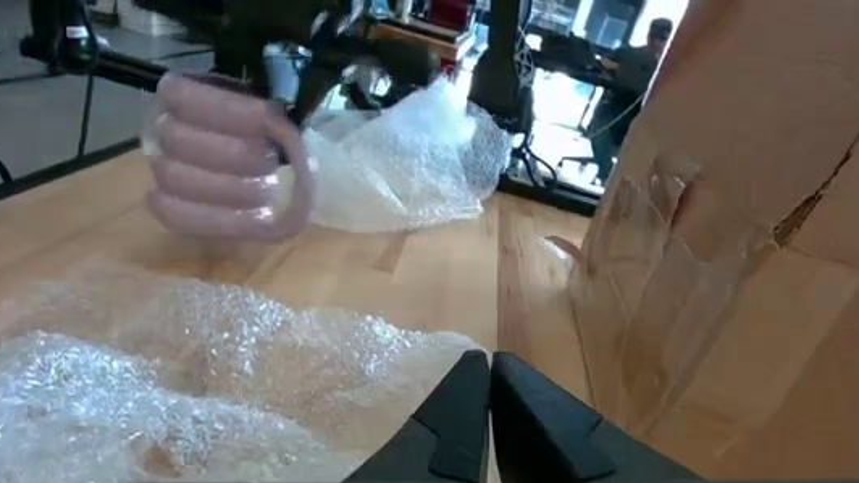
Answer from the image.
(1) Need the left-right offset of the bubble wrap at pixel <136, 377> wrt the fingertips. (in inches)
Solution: It's 6.9 inches to the left.
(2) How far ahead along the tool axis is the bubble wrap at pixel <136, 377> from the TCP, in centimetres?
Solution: The bubble wrap at pixel <136, 377>: 14.1 centimetres.
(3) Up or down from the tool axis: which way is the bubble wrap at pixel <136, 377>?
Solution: It's down.
